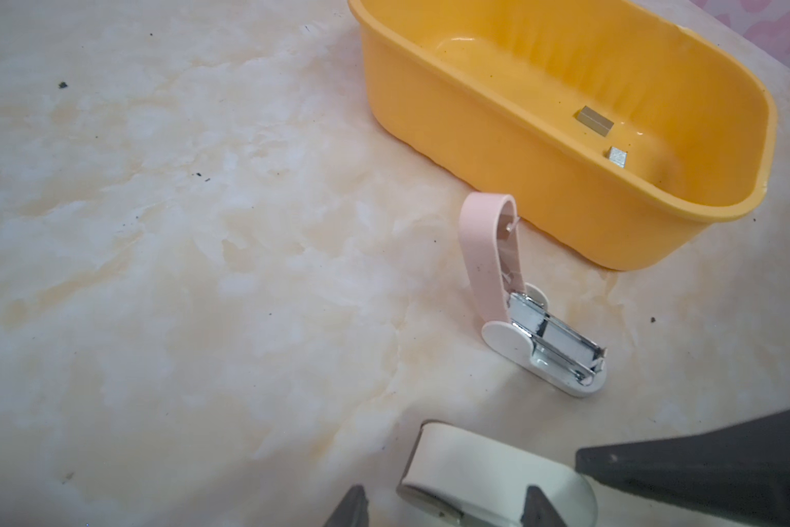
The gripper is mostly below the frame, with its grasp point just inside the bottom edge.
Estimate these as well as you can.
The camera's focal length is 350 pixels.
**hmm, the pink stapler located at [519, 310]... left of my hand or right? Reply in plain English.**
I'd say right.

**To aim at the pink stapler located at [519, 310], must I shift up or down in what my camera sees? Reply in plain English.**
Up, in the image.

